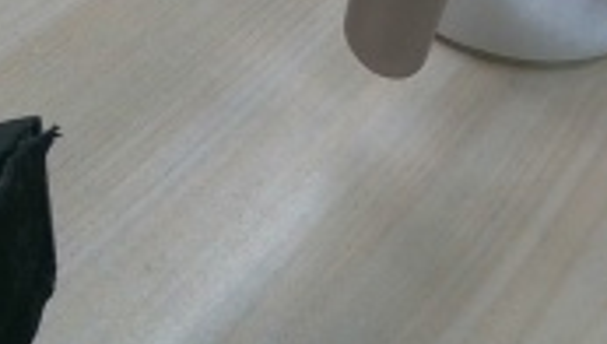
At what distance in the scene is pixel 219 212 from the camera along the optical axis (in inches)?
5.92

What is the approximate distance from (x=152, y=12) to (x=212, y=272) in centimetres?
6.8

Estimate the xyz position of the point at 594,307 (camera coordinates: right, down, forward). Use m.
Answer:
(0.054, 0.025, 0.146)

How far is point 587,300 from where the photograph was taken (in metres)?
0.15

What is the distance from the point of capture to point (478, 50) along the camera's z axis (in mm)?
178

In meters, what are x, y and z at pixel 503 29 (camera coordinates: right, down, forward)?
(0.045, -0.033, 0.172)

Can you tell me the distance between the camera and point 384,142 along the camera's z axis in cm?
16.3

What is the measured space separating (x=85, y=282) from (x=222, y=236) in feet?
0.09

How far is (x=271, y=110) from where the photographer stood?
0.541ft

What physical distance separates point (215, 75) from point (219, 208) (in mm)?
34

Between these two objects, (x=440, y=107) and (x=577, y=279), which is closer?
(x=577, y=279)

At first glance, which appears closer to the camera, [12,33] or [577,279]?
[577,279]

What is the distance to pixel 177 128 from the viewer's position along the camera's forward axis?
16.0 cm

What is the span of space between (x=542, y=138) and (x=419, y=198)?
3.2cm

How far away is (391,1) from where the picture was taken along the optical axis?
0.13 metres

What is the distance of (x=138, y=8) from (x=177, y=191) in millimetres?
51

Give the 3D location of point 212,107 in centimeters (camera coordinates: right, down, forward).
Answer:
(-2.0, -1.4, 16.4)

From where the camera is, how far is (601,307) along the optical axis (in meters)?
0.15

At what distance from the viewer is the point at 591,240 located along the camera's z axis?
0.15 m

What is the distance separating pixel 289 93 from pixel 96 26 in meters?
0.05

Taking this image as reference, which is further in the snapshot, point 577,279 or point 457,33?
point 457,33
